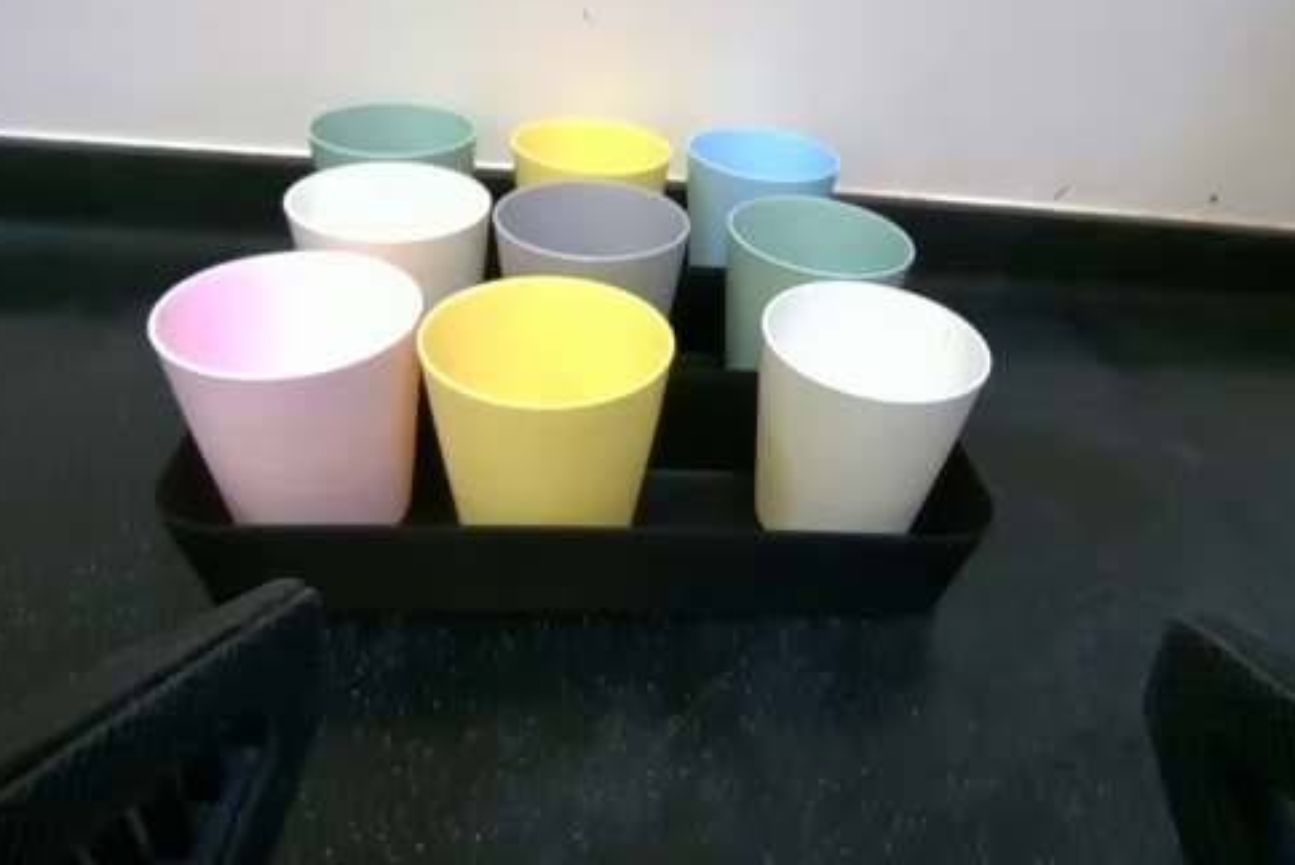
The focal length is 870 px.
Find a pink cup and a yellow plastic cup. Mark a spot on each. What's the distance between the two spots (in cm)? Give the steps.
Pink cup: at (279, 330), depth ≈ 30.2 cm
Yellow plastic cup: at (547, 346), depth ≈ 31.4 cm
Gap in the image plane ≈ 9.2 cm
Depth gap = 31.4 - 30.2 = 1.2 cm
Total distance = sqrt(gap in the image plane^2 + depth gap^2) = sqrt(9.2^2 + 1.2^2) = 9.3 cm
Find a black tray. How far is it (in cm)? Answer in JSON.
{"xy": [691, 561], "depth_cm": 28.2}
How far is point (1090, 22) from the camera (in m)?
0.469
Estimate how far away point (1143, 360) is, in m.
0.497
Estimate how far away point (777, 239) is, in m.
0.409
